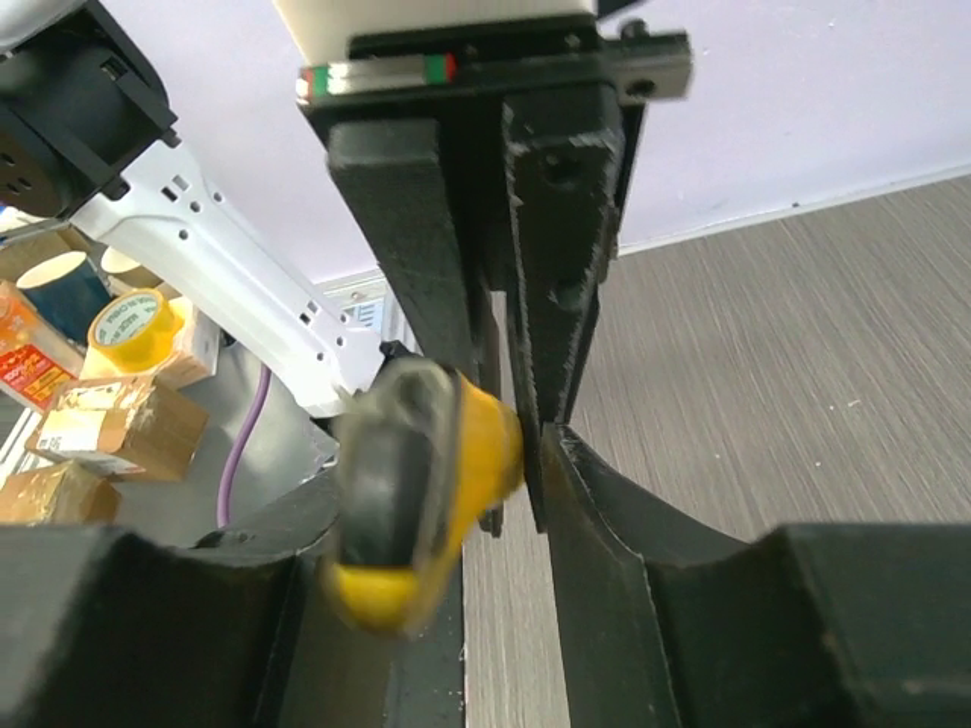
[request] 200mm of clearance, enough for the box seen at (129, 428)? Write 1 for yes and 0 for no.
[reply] 1
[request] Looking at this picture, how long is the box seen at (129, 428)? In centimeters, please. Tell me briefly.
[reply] Physically, the box seen at (129, 428) is about 14.8cm in length.
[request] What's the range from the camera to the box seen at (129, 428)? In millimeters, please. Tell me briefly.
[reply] The z-distance from the camera to the box seen at (129, 428) is 552mm.
